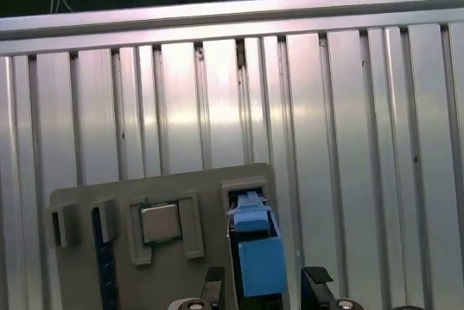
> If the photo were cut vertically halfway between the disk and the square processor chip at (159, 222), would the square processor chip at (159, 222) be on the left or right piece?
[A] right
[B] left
B
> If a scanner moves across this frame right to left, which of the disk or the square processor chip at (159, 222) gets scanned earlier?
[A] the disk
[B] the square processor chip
A
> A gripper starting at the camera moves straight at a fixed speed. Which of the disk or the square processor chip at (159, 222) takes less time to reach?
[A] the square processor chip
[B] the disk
B
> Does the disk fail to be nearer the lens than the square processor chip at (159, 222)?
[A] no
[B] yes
A
